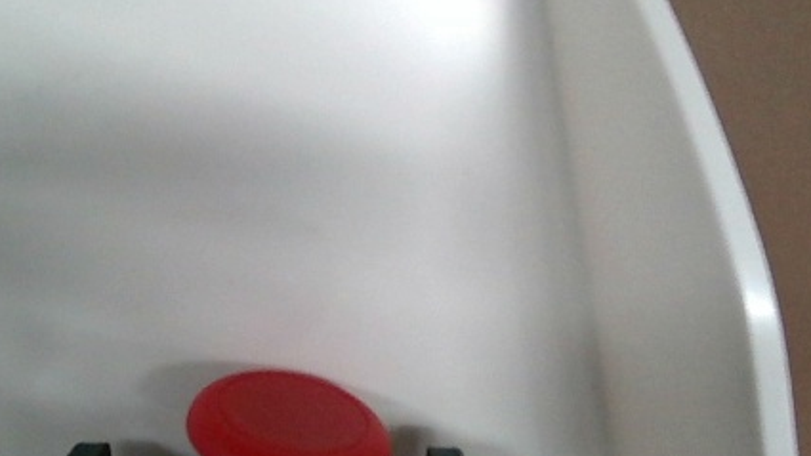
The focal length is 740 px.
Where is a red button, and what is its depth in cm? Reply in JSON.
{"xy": [291, 439], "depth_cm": 13.6}
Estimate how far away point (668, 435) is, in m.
0.14
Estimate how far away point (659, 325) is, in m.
0.13
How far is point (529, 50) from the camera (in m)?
0.15
